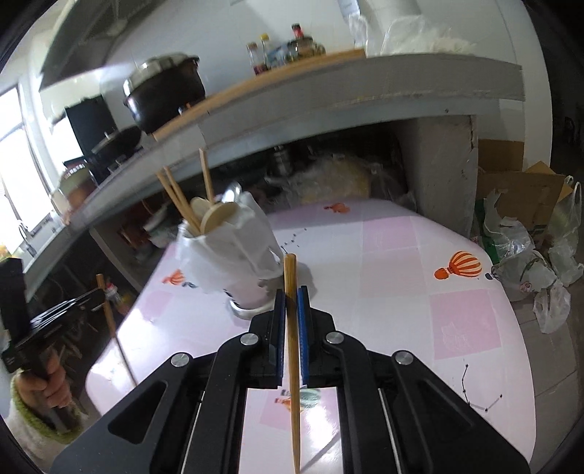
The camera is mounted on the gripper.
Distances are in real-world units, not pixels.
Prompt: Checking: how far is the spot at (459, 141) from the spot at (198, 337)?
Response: It comes to 586 mm.

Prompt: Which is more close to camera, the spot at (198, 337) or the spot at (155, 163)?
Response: The spot at (198, 337).

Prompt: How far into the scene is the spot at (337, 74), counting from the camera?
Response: 251 mm from the camera.

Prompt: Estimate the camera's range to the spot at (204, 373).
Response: It's roughly 64 mm from the lens.

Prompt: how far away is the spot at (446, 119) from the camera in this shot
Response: That's 278 mm.

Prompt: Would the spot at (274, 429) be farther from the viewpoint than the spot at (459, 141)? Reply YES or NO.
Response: NO

